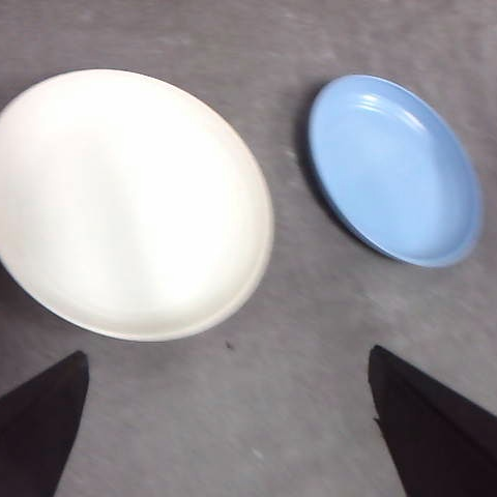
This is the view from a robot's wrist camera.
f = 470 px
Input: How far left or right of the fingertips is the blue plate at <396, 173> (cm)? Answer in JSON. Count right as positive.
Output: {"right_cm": 16.6}
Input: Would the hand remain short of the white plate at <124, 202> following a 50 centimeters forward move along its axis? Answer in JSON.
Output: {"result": false}
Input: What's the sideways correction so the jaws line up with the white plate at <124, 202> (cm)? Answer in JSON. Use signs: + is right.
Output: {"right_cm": -7.8}
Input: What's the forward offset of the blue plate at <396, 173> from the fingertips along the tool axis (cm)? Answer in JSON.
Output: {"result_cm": 36.8}
